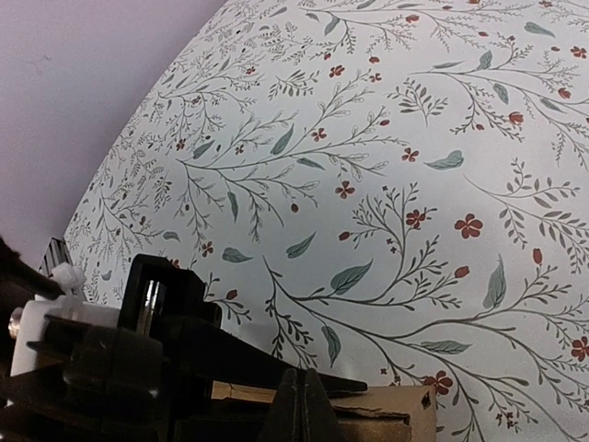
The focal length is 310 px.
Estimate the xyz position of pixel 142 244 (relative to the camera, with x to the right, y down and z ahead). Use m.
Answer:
(-0.175, 0.029, 0.329)

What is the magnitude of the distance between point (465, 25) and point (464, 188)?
18.0 centimetres

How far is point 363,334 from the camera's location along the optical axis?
0.598 ft

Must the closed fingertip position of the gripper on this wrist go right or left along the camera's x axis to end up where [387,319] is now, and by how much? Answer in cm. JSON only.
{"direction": "right", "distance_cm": 5.5}

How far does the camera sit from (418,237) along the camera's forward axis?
18.9cm

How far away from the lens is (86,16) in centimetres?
39.6

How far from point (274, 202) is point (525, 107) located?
0.214 meters

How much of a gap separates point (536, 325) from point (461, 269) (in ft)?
0.190

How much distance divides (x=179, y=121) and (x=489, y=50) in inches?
14.75

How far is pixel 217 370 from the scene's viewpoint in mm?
105

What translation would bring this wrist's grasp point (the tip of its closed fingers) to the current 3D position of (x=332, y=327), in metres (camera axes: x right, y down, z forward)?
(0.023, 0.017, 0.100)

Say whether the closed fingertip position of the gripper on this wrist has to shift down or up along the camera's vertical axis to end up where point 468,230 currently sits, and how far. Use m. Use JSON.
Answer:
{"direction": "up", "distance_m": 0.046}

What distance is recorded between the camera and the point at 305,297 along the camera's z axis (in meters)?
0.210

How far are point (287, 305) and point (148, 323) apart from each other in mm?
117

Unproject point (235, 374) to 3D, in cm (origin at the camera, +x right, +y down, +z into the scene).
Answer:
(-2.3, 5.8, 10.6)

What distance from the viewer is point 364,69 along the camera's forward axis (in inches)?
10.57

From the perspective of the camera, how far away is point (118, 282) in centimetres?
32.8

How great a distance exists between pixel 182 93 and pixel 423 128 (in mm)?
362

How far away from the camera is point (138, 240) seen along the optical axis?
1.101ft

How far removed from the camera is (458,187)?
187 millimetres

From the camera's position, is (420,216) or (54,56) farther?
(54,56)

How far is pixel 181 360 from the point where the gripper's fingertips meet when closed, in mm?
44

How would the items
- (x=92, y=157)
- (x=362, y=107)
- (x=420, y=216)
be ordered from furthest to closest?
(x=92, y=157) → (x=362, y=107) → (x=420, y=216)

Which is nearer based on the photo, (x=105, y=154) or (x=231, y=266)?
(x=231, y=266)

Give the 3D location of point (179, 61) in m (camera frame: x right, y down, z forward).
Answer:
(-0.215, -0.290, 0.502)

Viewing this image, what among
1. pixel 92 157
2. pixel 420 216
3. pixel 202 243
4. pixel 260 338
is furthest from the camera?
pixel 92 157

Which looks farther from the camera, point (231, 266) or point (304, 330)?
point (231, 266)
